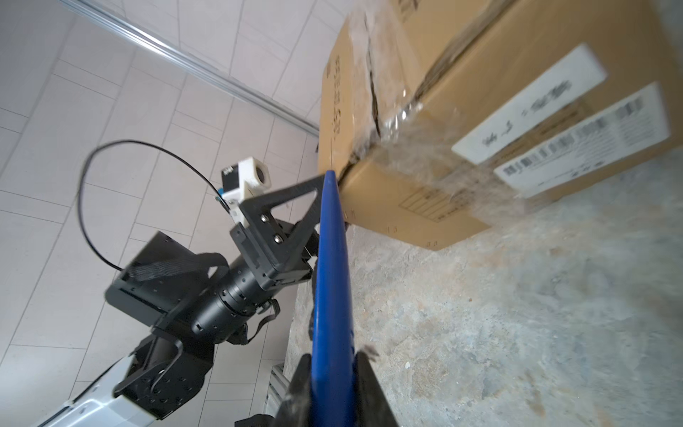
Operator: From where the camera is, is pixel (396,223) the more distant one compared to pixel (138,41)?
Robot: no
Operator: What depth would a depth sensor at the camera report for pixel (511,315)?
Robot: 22.9 cm
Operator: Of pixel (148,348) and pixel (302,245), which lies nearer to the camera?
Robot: pixel (302,245)
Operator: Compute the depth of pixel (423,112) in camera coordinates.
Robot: 14.0 cm
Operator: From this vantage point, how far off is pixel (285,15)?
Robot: 54.0 cm
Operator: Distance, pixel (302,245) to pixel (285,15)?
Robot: 57.8 cm
